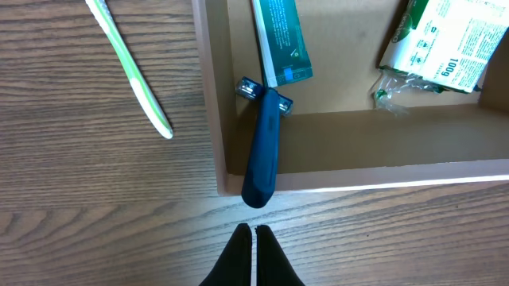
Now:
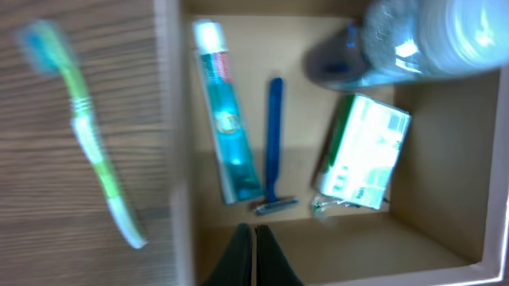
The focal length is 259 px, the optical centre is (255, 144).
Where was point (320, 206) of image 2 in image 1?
[387, 93]
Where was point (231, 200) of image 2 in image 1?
[274, 83]
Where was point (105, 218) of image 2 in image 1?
[130, 105]
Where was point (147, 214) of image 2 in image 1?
[174, 101]
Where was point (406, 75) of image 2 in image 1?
out of view
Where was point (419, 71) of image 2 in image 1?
out of view
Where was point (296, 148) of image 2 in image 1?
[359, 10]
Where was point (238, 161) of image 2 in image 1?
[283, 26]
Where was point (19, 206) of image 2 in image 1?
[40, 89]
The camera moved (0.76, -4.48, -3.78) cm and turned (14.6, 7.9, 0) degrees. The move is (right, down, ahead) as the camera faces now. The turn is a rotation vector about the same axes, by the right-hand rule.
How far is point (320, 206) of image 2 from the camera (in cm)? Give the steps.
In image 1: (387, 93)
Lens distortion: small
Without the rotation = (387, 93) rotated by (-14.6, -7.9, 0) degrees = (343, 161)
Shift in y = 161 - 206 = -45 px
Pixels from centre = 161 - 144 = 17 px
Depth = (focal length * move down - pixels from centre * move ahead) / shift = (259 * (-4.48) - 17 * (-3.78)) / (-45) = (-1160.32 - (-64.26)) / (-45) = -1096.06 / (-45) = 24.4 cm
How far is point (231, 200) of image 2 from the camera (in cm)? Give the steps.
In image 1: (274, 83)
Lens distortion: small
Without the rotation = (274, 83) rotated by (-14.6, -7.9, 0) degrees = (238, 150)
Shift in y = 150 - 200 = -50 px
Pixels from centre = 150 - 144 = 6 px
Depth = (focal length * move down - pixels from centre * move ahead) / shift = (259 * (-4.48) - 6 * (-3.78)) / (-50) = (-1160.32 - (-22.68)) / (-50) = -1137.64 / (-50) = 22.8 cm
